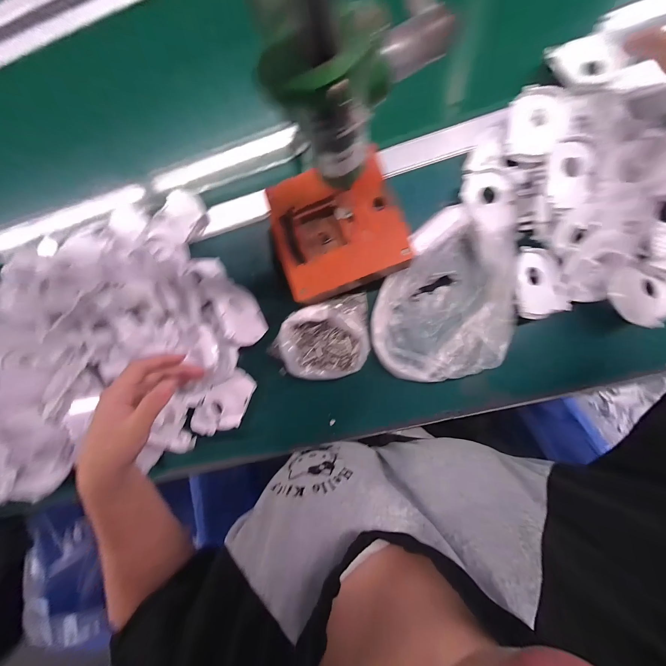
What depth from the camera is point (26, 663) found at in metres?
0.696

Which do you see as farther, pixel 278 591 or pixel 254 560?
pixel 254 560

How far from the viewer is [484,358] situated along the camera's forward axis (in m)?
0.350

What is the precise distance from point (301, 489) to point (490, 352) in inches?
10.53

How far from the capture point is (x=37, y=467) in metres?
0.409

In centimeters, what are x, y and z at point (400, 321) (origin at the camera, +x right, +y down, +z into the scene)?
(9.3, -1.6, 39.0)

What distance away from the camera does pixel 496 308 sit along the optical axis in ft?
1.155

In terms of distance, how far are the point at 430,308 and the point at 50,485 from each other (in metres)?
0.588

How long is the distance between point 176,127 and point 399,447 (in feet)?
5.272

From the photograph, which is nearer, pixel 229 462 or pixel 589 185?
pixel 589 185

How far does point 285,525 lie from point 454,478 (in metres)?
0.157

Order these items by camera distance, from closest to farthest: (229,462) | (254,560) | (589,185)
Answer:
(254,560) → (589,185) → (229,462)

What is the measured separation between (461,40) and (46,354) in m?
1.209

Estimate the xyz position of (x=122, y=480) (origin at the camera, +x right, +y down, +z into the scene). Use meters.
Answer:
(-0.199, 0.139, 0.269)

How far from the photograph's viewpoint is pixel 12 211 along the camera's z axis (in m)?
0.993

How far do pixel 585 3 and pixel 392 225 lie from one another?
884 mm

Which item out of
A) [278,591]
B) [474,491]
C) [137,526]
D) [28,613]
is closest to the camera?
[278,591]

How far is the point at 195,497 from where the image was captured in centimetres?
57.7

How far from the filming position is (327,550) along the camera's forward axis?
0.740ft

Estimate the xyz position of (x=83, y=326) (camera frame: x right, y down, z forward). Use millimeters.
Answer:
(-319, -8, 363)

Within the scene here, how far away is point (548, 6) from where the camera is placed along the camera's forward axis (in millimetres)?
692

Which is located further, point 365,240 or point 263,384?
point 263,384

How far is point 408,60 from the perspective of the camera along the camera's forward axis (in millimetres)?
194
